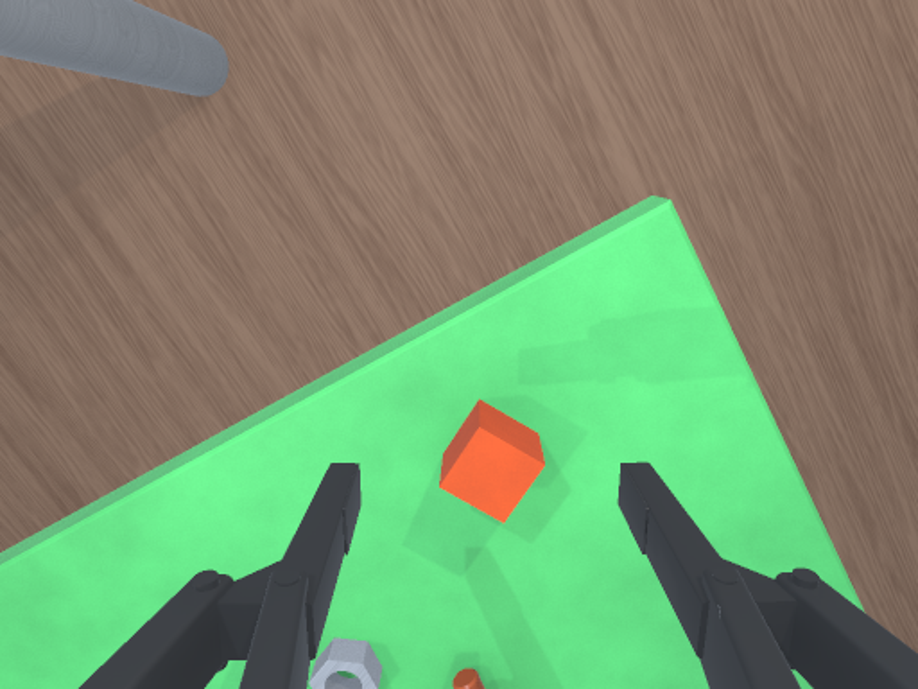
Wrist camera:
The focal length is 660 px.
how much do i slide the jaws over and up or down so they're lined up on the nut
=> 2.2 inches to the left; 4.7 inches down
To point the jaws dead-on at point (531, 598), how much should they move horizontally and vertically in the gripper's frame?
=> 0.9 inches to the right; 3.8 inches down
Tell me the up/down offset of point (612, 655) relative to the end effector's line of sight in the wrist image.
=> 4.9 inches down
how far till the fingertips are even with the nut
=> Approx. 2.8 inches
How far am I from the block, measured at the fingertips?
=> Approx. 2.2 inches
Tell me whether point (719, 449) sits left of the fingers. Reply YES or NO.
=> NO
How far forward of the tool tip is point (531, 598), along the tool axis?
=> Approx. 3.2 inches
